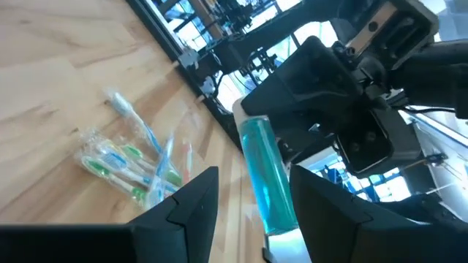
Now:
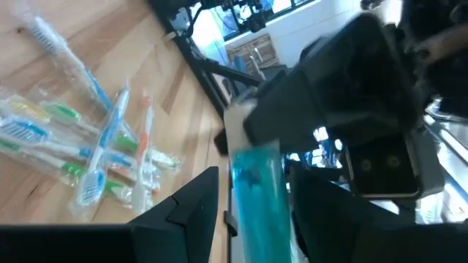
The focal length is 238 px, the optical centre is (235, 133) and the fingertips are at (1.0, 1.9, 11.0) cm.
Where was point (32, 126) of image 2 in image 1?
[118, 157]
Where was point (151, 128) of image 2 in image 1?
[191, 167]
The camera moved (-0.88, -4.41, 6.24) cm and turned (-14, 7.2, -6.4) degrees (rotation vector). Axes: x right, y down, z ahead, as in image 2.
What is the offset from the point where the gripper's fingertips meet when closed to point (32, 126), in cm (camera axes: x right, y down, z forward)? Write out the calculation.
Same point in image 1: (118, 157)
Lens distortion: small
Without the rotation = (118, 157) rotated by (14, -7.2, 6.4) degrees = (78, 82)
Parallax in x = 78 - 32 = 46 px
Pixels from centre = 78 - 235 = -157 px
Depth = (focal length · move right - pixels from centre · move ahead) / parallax = (238 · (-0.88) - (-157) · 6.24) / 46 = (-209.44 - (-979.68)) / 46 = 770.24 / 46 = 16.7 cm
Right of the camera ≈ -14.5 cm
Down from the camera ≈ -0.5 cm
Offset = (right, down, depth) - fingertips = (-14.5, -0.5, 16.7) - (1.0, 1.9, 11.0) = (-15.5, -2.4, 5.7) cm
Between the fingers? no
